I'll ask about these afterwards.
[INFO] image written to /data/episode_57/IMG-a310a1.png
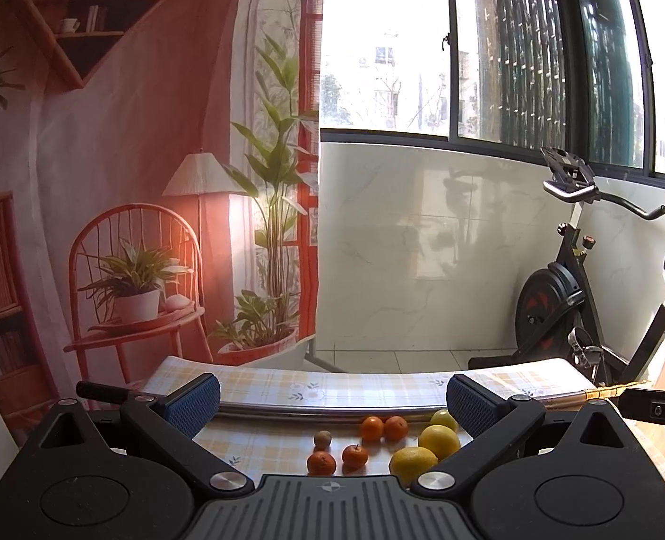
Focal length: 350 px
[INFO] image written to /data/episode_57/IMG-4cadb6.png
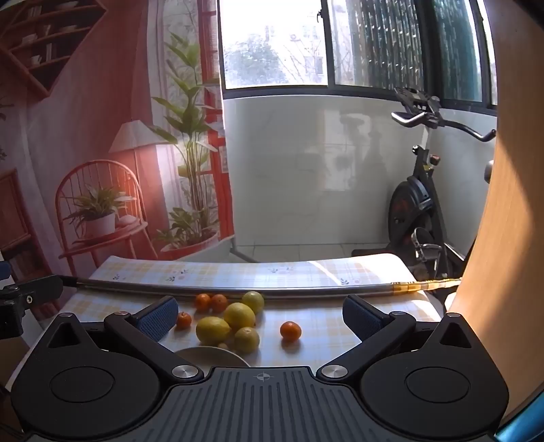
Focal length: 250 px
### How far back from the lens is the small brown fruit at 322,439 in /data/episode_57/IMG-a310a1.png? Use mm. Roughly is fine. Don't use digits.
four hundred seventy-four millimetres

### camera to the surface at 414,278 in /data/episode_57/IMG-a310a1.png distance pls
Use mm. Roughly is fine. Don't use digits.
one thousand six hundred thirty-nine millimetres

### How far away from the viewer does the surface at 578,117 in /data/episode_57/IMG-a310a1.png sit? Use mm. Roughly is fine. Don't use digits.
one thousand four hundred eighty-two millimetres

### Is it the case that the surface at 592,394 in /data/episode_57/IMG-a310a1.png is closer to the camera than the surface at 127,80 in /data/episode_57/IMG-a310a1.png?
yes

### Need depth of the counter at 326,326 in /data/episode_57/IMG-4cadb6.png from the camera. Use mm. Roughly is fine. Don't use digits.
four hundred seventy-four millimetres

